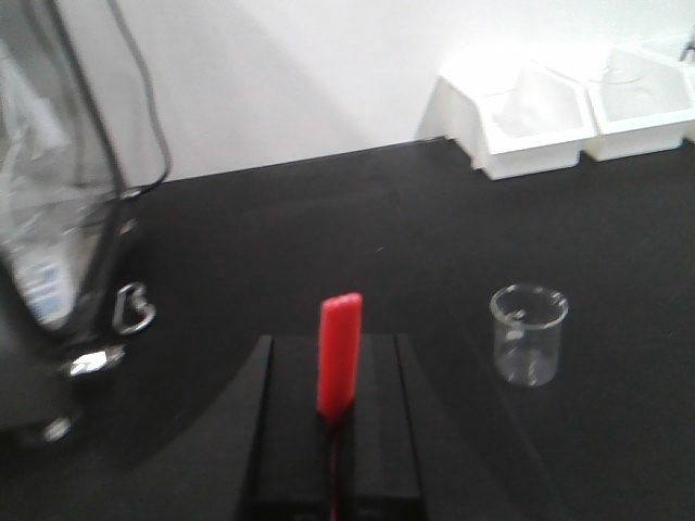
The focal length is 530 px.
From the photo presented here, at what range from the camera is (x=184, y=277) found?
680 millimetres

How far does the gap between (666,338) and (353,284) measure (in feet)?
1.019

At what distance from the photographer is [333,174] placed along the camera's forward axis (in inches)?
35.04

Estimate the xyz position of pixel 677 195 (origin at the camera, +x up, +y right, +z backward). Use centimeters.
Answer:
(5.3, 44.2, -69.9)

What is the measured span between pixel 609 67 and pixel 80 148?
857 millimetres

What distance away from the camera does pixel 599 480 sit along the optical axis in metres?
0.385

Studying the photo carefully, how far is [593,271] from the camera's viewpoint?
0.586 m

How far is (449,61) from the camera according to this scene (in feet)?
2.992

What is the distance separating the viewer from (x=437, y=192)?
78.7cm

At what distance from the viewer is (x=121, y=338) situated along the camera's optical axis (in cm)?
58.9

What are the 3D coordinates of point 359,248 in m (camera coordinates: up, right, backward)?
(-0.014, 0.031, -0.686)

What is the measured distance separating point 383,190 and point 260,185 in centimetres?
21.2

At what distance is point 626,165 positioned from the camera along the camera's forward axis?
0.785m

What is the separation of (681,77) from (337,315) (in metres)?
0.892

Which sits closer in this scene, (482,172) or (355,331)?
(355,331)

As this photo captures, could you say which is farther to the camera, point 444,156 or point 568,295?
point 444,156

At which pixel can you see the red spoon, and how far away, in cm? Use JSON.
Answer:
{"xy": [340, 325], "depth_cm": 8.3}

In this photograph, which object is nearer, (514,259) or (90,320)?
(90,320)
